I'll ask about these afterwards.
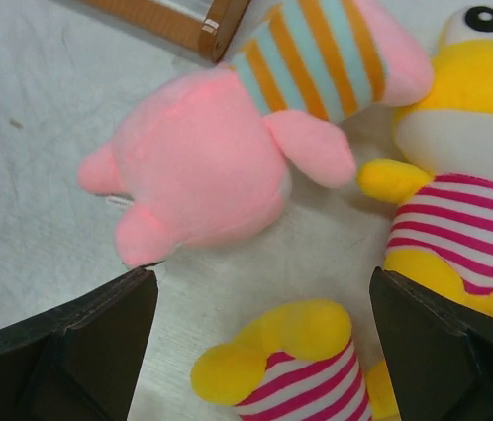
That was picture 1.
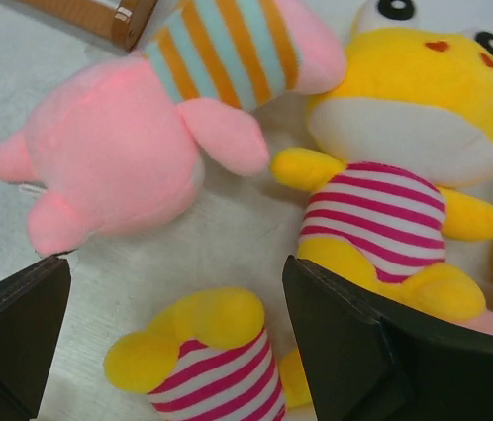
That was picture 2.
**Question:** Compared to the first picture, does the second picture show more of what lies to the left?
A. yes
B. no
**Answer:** B.

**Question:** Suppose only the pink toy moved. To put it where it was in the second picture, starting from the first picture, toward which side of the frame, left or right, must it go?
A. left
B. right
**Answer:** A.

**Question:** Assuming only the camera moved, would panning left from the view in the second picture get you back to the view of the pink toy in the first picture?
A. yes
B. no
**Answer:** A.

